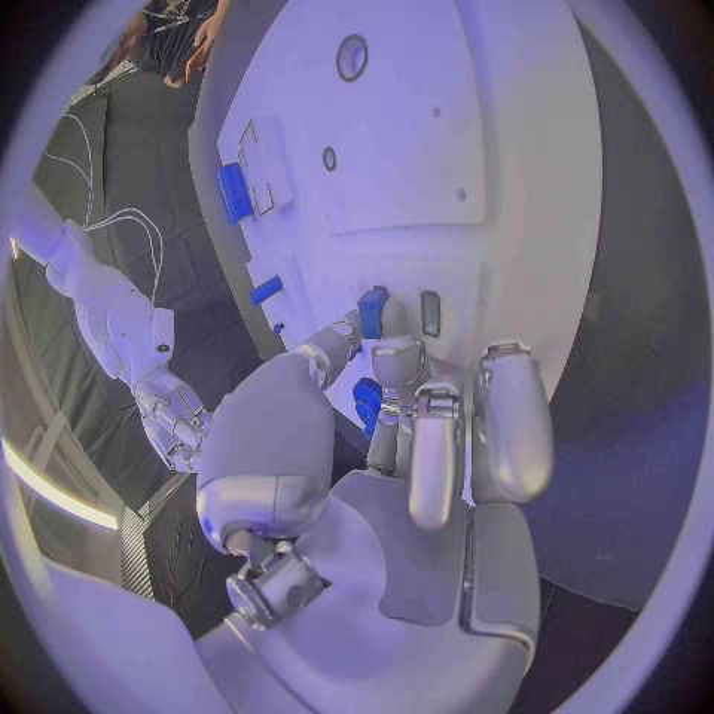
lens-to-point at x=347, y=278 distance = 6.0 inches
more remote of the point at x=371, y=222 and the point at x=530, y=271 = the point at x=371, y=222
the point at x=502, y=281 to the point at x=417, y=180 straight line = 2.2 inches
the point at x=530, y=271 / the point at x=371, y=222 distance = 3.4 inches
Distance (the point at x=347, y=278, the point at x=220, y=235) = 17.9 inches
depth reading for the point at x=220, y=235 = 15.5 inches
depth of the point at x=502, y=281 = 3.1 inches
